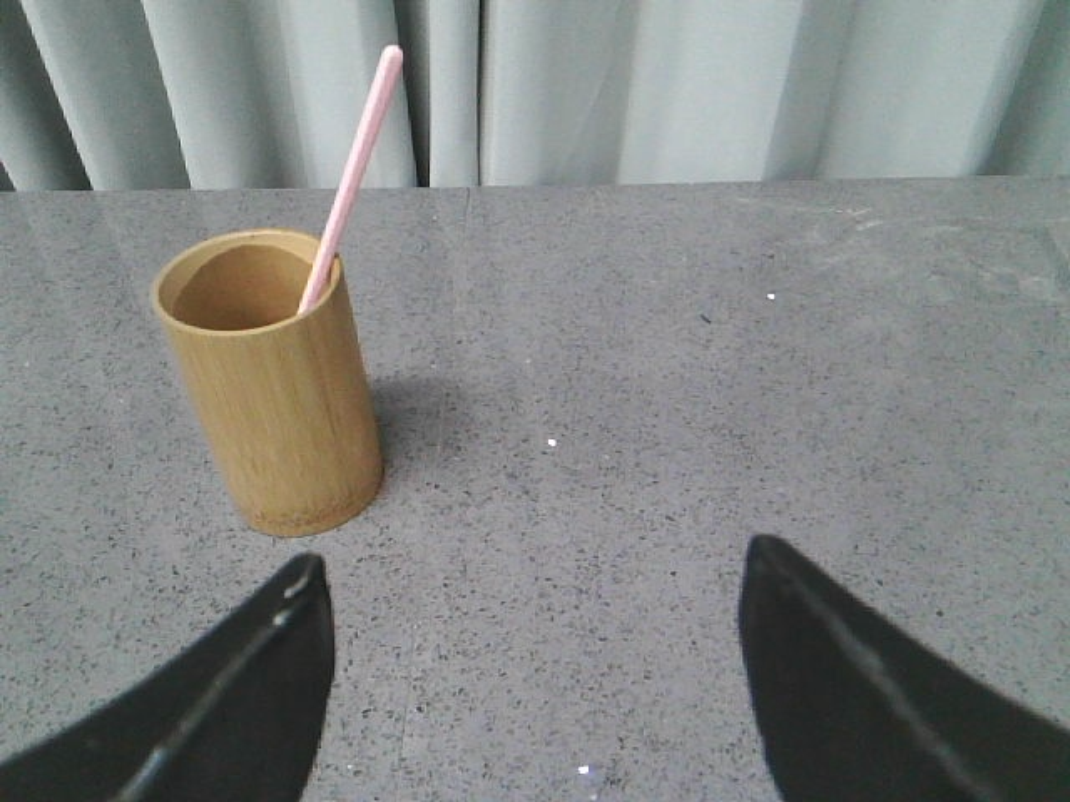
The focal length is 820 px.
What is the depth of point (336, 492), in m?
0.398
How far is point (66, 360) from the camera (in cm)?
52.0
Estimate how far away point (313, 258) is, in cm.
37.8
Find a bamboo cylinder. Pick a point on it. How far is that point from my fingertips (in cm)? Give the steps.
Where the fingertips would meet: pixel (550, 607), depth ≈ 11.7 cm
Bamboo cylinder: pixel (276, 383), depth ≈ 34.2 cm
Forward = object depth - fingertip depth = 34.2 - 11.7 = 22.5 cm
Right of the fingertips ≈ -10.8 cm
Down from the fingertips ≈ -3.1 cm
Distance = √(forward² + right² + down²) = √(22.5² + (-10.8)² + (-3.1)²) = 25.1 cm
